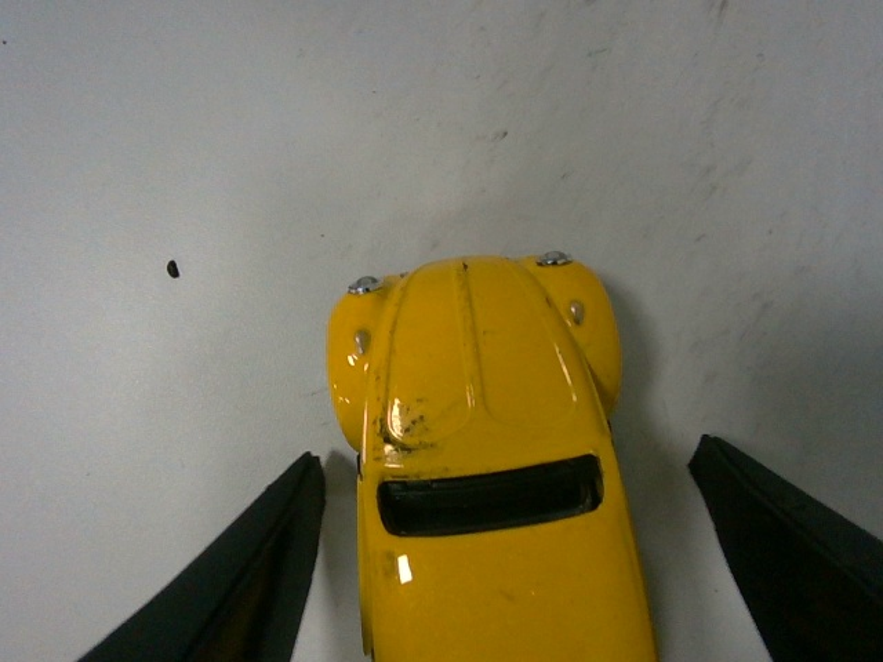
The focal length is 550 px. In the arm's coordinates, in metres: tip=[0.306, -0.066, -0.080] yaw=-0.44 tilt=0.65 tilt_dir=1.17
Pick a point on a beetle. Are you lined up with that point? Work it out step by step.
Beetle: at (483, 400)
Where the gripper would land if lowered vertically: (485, 460)
Gap right in the image: about -0.002 m
Gap up in the image: about 0.011 m
Image right, in the arm's axes = (cos(yaw), sin(yaw)) = (cos(-0.44), sin(-0.44)) = (0.905, -0.426)
Image up, in the arm's axes = (-sin(yaw), cos(yaw)) = (0.426, 0.905)
Move = gap right * image right + gap up * image up = -0.002 * (0.905, -0.426) + 0.011 * (0.426, 0.905) = (0.003, 0.011) m
Goal = tip + move = (0.306, -0.066) + (0.003, 0.011) = (0.309, -0.055) m
Distance to move = sqrt(0.003^2 + 0.011^2) = 0.011 m
Lined up (within 0.02 m)? 0.011 < 0.02, so yes
